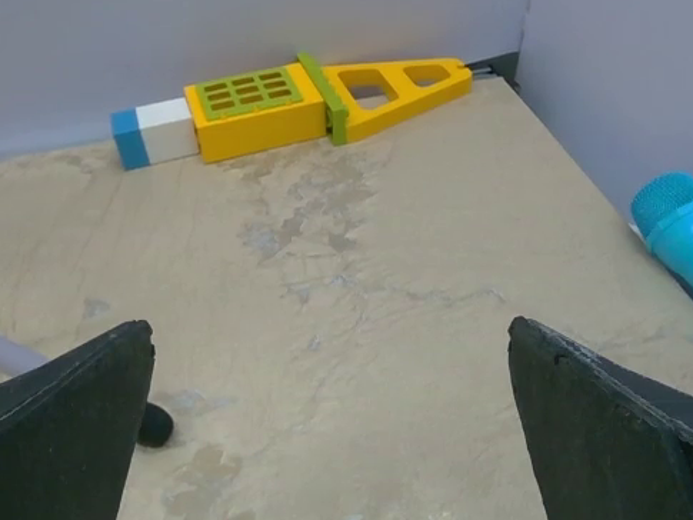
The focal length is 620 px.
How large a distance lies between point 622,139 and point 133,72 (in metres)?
0.371

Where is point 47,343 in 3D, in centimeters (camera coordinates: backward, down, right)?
(-34.5, 4.7, -16.9)

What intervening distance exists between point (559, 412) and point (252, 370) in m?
0.233

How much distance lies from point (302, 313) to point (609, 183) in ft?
0.860

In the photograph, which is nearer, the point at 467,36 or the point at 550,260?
the point at 550,260

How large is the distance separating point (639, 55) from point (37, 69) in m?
0.429

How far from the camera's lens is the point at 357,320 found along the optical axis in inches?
13.82

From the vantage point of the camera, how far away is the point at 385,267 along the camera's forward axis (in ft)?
1.242

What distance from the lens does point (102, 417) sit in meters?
0.112

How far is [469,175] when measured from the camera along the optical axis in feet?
1.448

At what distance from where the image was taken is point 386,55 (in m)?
0.531

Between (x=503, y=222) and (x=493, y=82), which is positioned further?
(x=493, y=82)

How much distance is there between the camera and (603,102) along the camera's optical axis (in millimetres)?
455

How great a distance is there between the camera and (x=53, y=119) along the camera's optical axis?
0.484 meters

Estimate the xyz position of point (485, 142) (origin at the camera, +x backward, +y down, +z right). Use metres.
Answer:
(-0.470, -0.089, 0.104)

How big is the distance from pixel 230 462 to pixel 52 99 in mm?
337

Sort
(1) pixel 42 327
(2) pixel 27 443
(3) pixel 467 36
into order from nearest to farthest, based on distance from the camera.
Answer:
(2) pixel 27 443, (1) pixel 42 327, (3) pixel 467 36

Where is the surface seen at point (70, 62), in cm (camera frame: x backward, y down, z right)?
(-46.7, -15.1, -21.1)

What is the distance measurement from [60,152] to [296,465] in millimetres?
327

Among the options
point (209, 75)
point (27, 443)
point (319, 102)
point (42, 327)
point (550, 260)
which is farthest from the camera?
point (209, 75)

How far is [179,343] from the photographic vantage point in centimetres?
34.2

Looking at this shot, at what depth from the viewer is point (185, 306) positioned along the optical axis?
362 mm
